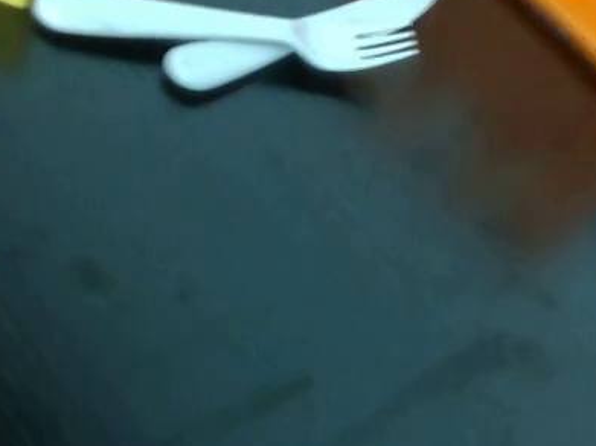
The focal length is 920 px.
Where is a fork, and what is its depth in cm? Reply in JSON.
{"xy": [326, 44], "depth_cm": 41.4}
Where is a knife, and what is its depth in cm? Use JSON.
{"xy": [205, 64], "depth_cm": 38.4}
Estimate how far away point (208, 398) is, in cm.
31.3
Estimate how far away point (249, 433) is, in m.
0.311
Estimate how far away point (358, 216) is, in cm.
37.7
